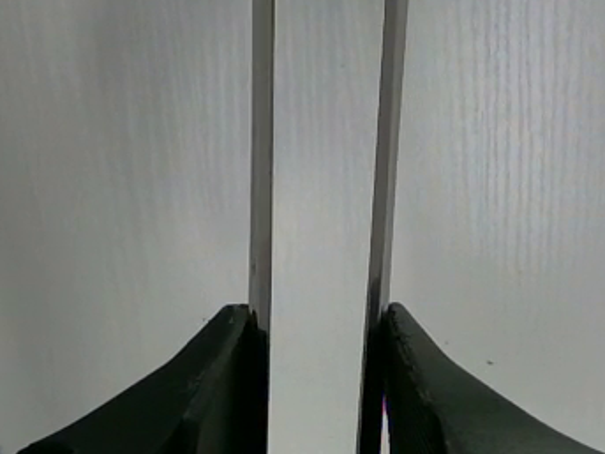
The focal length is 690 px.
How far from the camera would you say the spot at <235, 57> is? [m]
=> ~0.232 m.
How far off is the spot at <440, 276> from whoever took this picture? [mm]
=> ~270 mm.
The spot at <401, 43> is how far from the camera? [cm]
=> ~23.3 cm.
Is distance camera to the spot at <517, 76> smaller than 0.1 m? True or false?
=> False.
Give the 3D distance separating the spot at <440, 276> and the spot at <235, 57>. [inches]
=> ~4.5 in.
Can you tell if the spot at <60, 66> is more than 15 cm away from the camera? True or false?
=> True.
